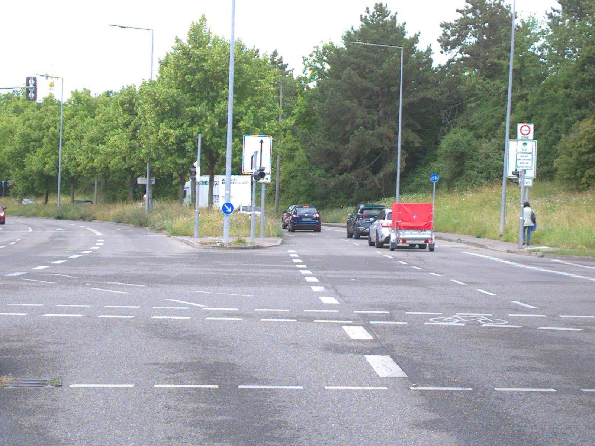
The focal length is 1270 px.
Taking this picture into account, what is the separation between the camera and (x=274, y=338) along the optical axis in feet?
45.9

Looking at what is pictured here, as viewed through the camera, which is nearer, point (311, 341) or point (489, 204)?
point (311, 341)

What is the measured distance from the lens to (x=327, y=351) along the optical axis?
1288 centimetres

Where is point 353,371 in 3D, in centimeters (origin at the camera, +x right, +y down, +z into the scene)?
(50, 132, 1144)

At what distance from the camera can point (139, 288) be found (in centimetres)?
2221

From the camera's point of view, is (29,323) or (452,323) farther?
(452,323)

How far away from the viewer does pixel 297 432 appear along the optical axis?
839cm

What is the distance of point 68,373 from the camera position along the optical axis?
11.0 meters

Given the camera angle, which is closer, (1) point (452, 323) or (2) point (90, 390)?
(2) point (90, 390)

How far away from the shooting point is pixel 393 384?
10570mm

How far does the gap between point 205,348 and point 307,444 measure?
5.03m

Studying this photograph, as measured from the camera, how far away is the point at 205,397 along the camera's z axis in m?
9.72

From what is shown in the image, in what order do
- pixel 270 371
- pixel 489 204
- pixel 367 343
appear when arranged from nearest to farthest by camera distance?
pixel 270 371, pixel 367 343, pixel 489 204

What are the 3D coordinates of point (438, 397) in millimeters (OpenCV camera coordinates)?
(1096, 1344, 9879)

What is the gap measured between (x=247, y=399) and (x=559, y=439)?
2514 mm

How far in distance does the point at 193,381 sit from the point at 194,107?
51.6 m

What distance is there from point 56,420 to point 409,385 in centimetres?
318

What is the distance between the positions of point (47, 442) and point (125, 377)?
116 inches

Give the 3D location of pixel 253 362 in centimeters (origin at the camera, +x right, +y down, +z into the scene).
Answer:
(-41, 129, 1180)

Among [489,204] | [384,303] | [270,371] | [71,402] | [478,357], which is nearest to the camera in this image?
[71,402]

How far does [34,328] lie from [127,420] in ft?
20.4

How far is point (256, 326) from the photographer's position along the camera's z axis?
50.6ft

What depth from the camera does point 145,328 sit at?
15.0 m
